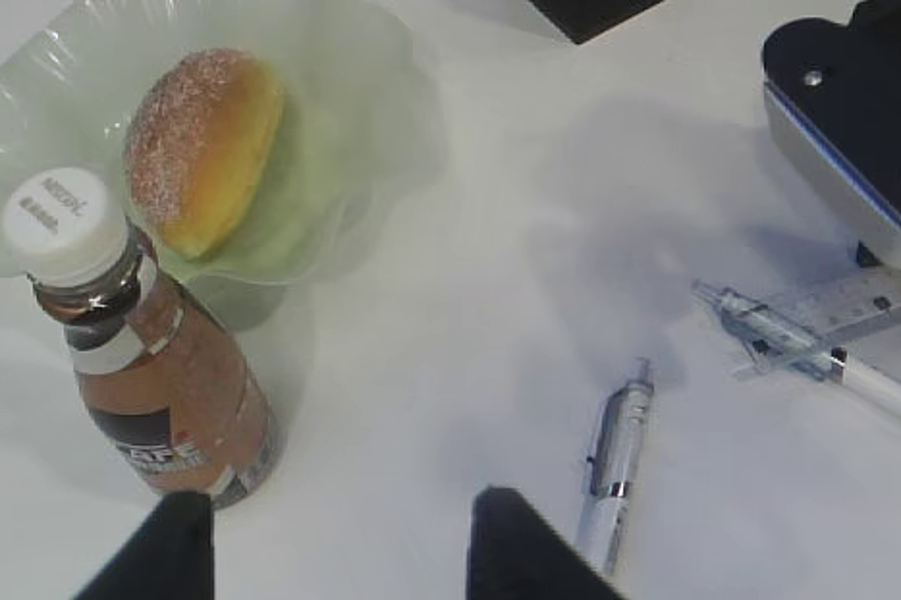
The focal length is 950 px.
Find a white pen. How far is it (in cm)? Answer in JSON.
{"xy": [626, 411], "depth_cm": 36.4}
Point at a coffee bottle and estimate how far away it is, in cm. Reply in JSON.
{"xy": [172, 392], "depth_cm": 31.2}
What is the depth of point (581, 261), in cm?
41.6
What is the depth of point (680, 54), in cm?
47.0
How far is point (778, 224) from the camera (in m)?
0.407
